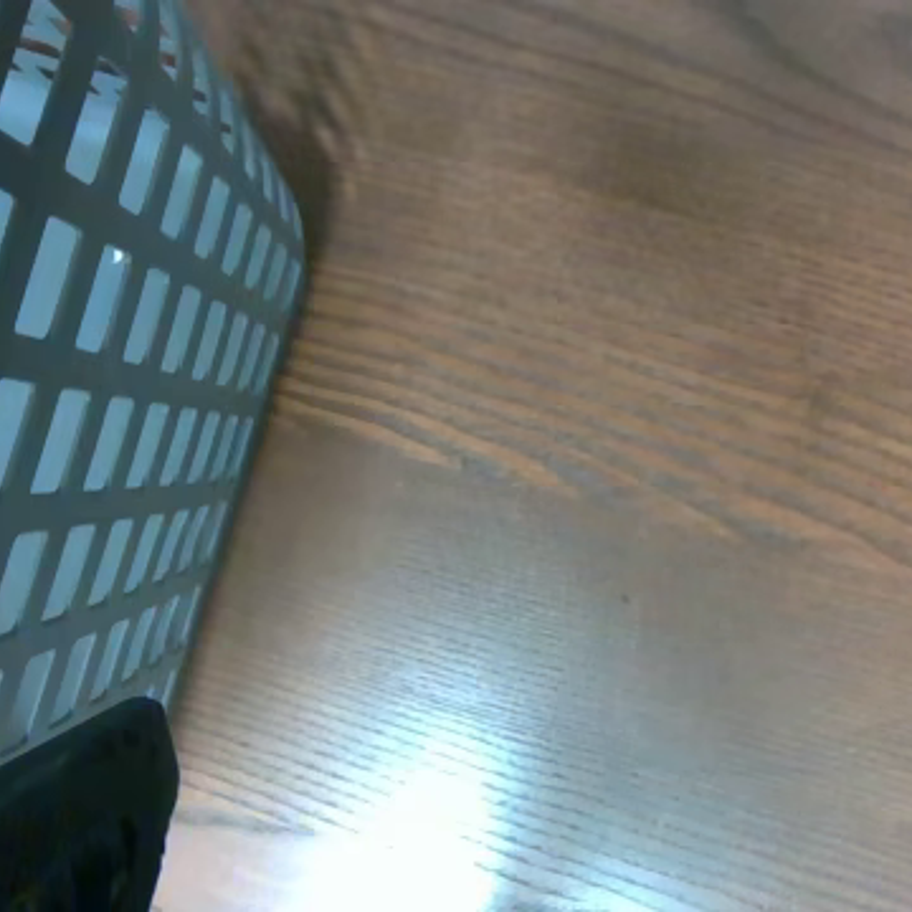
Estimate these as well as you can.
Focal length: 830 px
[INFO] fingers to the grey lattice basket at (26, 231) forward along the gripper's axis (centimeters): 10
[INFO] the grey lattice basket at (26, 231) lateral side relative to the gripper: left
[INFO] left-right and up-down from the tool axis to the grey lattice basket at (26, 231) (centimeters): 11 to the left, 4 up
